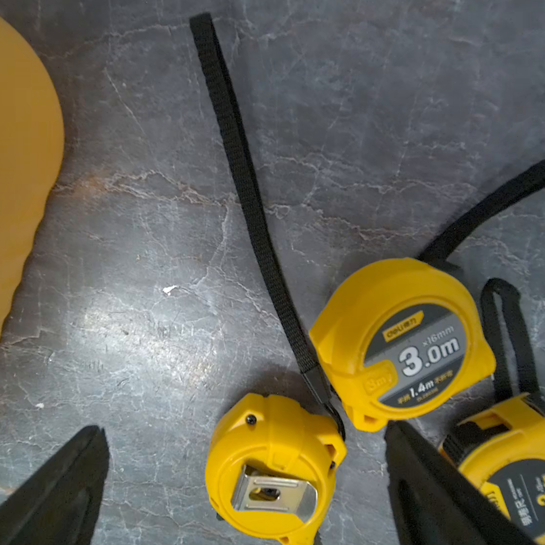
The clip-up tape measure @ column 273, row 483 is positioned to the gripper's right.
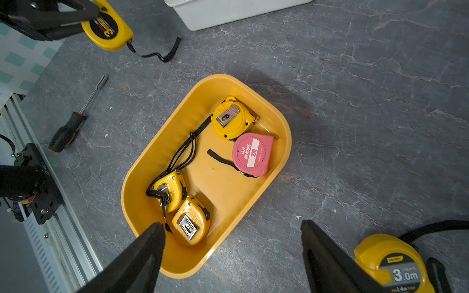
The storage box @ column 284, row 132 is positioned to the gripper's right.
